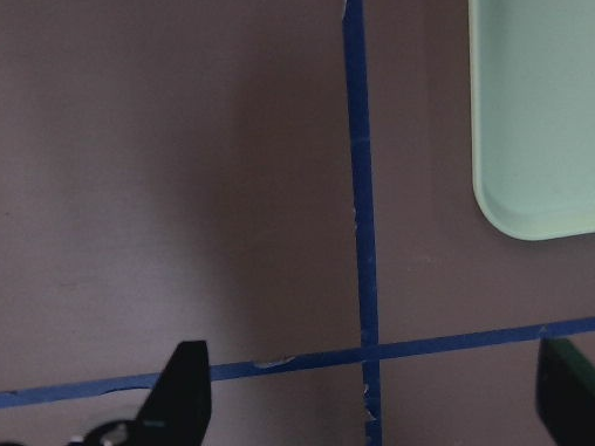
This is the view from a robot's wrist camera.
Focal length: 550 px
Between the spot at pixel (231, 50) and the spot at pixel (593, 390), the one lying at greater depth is the spot at pixel (231, 50).
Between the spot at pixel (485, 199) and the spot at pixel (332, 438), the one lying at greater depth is the spot at pixel (332, 438).
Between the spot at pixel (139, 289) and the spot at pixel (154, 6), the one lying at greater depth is the spot at pixel (139, 289).
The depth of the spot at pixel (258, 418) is 31 centimeters.
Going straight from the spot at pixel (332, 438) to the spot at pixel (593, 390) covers 23 centimeters.
